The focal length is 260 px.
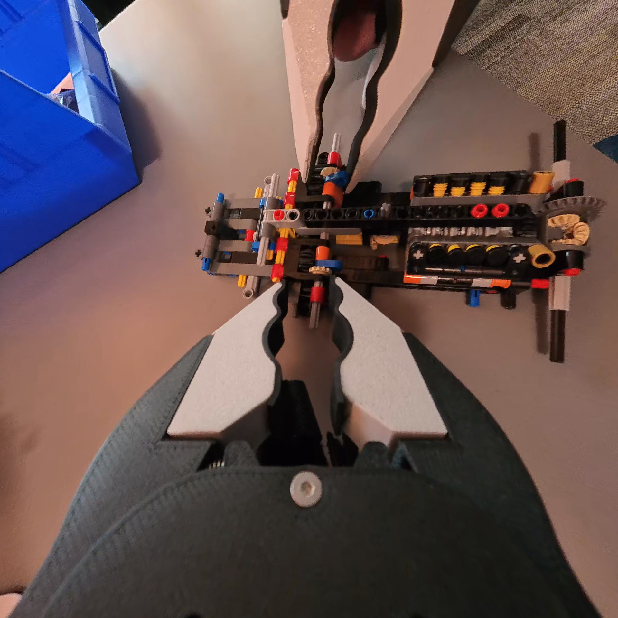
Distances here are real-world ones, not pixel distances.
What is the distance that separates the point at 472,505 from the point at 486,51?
1.56m

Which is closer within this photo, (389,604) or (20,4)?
(389,604)

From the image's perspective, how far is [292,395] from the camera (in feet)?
0.50

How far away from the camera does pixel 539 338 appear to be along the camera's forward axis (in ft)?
0.42

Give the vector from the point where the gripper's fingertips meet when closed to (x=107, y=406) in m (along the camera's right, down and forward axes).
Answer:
(-0.142, 0.084, 0.032)

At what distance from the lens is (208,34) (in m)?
0.25

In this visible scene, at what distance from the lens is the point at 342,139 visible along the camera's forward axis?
0.18 meters

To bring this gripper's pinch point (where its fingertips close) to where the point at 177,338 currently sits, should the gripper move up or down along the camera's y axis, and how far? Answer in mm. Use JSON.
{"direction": "down", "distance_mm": 36}

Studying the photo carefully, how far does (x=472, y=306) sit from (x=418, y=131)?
121 mm

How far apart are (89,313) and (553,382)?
0.30m

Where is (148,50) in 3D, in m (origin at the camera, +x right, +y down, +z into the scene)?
(-0.167, -0.270, 0.270)

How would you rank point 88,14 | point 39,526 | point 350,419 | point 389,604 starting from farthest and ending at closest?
point 88,14, point 39,526, point 350,419, point 389,604

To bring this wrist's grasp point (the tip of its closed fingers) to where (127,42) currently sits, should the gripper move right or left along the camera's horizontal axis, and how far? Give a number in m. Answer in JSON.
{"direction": "left", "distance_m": 0.198}

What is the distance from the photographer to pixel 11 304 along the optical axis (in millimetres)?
233

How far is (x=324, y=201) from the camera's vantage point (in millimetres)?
145

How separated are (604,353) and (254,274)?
181mm

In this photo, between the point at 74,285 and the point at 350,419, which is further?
the point at 74,285

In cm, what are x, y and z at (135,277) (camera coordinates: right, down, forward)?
(-13.7, -2.5, 20.4)

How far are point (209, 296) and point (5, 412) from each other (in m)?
0.19

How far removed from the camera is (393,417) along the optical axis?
0.07 m

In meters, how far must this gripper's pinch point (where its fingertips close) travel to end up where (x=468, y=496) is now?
0.12

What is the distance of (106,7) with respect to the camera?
134.0cm

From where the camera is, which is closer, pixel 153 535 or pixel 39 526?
pixel 153 535

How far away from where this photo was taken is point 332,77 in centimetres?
12.3

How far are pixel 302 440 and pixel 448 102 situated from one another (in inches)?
9.08

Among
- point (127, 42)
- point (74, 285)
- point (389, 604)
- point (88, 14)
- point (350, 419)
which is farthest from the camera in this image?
point (127, 42)

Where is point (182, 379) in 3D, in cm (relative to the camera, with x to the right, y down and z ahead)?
(-3.7, 2.1, 7.6)
